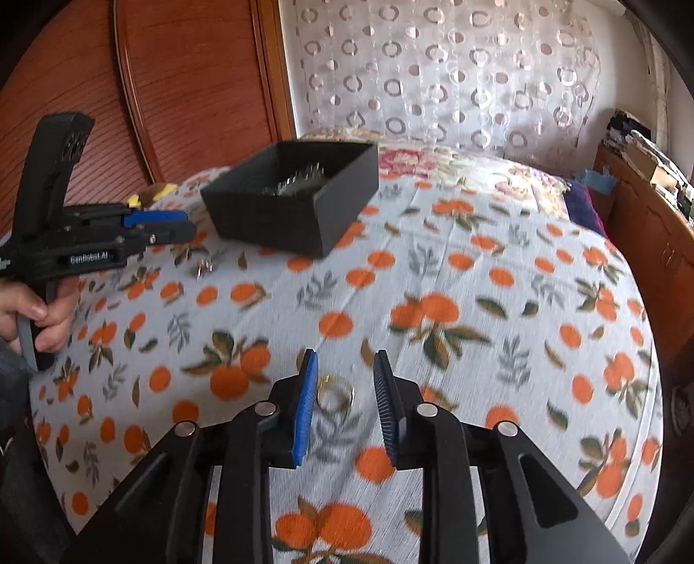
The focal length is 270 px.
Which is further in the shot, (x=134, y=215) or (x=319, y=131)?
(x=319, y=131)

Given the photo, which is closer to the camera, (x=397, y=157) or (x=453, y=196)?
(x=453, y=196)

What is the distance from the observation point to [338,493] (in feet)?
0.33

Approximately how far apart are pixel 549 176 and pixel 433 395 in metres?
1.37

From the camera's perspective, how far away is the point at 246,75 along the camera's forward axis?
33.93 inches

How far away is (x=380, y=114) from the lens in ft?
5.67

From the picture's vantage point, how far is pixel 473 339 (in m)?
0.15

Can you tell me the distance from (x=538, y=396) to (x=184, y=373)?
22.1 centimetres

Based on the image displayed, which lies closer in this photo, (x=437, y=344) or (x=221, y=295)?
(x=437, y=344)

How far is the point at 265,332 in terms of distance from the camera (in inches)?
6.56

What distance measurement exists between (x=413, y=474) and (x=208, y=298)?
0.19 meters

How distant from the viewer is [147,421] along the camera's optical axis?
0.12 m

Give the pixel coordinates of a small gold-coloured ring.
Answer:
[335,396]

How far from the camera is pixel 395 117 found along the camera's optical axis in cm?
170.3

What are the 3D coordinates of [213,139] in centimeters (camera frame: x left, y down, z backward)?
(55.0, -63.9, -88.1)

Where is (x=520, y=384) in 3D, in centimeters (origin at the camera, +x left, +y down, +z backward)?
(-10.2, 5.3, -12.4)

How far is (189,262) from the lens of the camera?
0.747 ft

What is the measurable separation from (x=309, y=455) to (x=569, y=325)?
0.629ft
